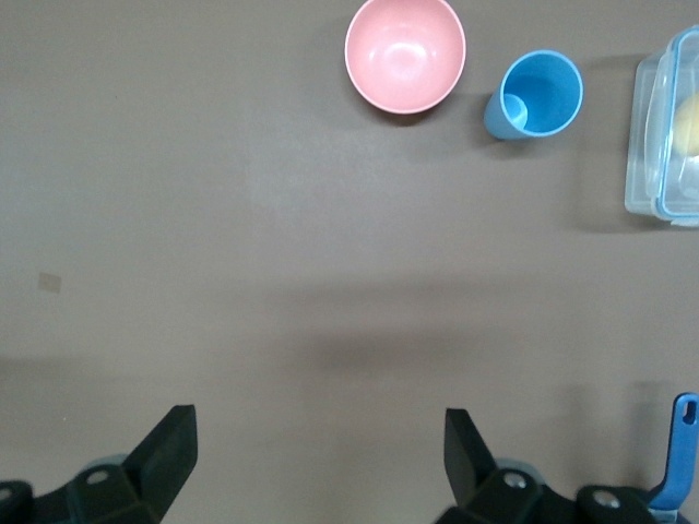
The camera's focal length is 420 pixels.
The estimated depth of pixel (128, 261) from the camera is 56 centimetres.
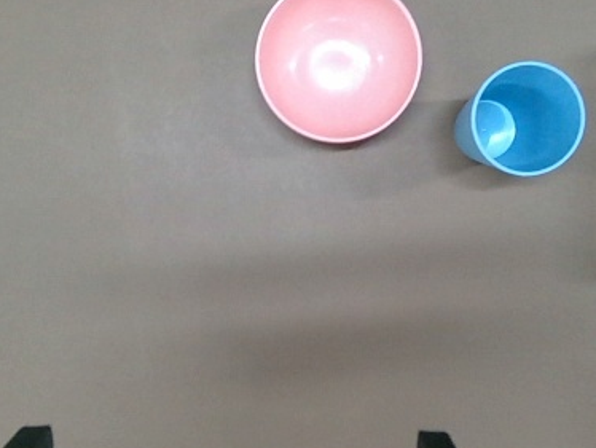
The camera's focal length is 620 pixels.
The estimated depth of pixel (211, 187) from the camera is 56 centimetres.
